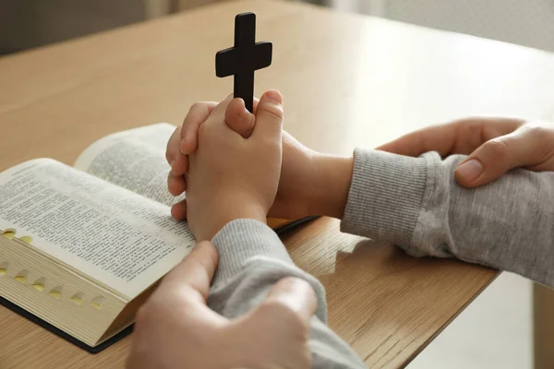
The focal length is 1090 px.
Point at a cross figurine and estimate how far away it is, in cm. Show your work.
Position in the image: (244, 58)
Opposite edges: (247, 13), (248, 111)
Apparent span = √((248 − 247)² + (111 − 13)²) = 98 px
Real span ≈ 7.7 cm
Distance = focal length × real span / apparent span = 1090 × 7.7 / 98 = 85.6 cm
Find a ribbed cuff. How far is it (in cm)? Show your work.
Position in the image: (385, 196)
Opposite edges: (374, 238), (395, 155)
Apparent span = √((395 − 374)² + (238 − 155)²) = 86 px
Real span ≈ 7.1 cm
Distance = focal length × real span / apparent span = 1090 × 7.1 / 86 = 90.0 cm
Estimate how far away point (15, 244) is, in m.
0.846
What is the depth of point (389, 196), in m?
0.902
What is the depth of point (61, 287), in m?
0.813
